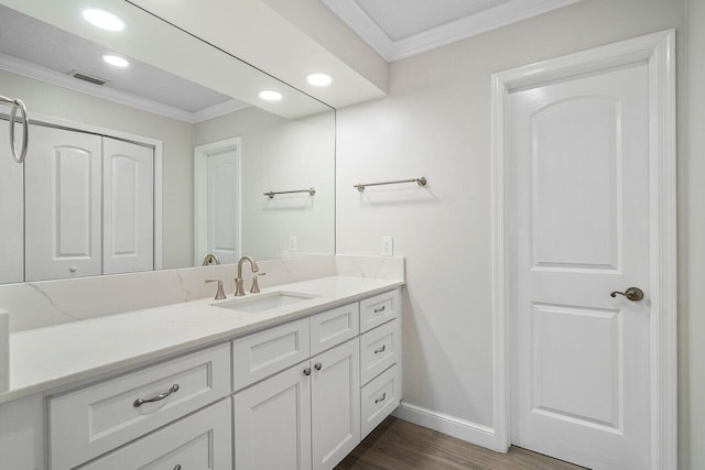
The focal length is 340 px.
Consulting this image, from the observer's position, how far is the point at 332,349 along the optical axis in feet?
5.24

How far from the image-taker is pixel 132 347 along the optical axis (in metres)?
0.97

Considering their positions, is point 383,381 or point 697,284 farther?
point 383,381

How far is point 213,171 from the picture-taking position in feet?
5.86

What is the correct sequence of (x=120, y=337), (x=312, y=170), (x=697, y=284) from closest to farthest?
(x=120, y=337) → (x=697, y=284) → (x=312, y=170)

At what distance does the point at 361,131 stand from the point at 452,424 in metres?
1.95

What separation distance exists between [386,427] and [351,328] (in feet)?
2.82

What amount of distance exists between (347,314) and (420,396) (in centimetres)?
91

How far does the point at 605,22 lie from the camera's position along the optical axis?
1.64 metres

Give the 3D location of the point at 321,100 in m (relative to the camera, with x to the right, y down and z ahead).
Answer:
(-0.22, -0.92, 2.37)

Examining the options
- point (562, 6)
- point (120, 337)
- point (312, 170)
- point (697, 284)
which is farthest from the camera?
point (312, 170)

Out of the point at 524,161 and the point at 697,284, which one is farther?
the point at 524,161

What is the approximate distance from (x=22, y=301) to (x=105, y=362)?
0.59 metres

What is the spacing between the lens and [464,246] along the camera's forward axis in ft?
6.59

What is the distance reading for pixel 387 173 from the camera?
89.8 inches

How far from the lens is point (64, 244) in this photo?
4.13 feet

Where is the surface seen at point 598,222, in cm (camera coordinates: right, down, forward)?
(123, -6, 172)

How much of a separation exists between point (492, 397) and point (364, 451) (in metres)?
0.78

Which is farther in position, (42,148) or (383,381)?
(383,381)

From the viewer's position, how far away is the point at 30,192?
118 cm

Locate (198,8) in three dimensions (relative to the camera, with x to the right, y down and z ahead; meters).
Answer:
(-0.63, -0.93, 1.41)

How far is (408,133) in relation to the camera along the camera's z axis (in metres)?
2.20

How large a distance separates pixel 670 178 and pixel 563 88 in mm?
663
